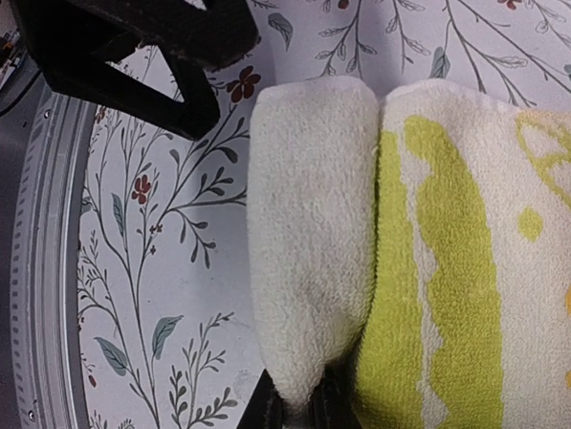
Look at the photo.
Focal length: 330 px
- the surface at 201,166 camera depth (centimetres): 14.8
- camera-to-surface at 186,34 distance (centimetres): 6.7
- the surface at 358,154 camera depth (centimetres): 8.7
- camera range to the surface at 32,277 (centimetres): 21.1
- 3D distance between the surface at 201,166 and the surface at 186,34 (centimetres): 8.5
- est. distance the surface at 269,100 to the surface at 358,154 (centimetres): 3.3
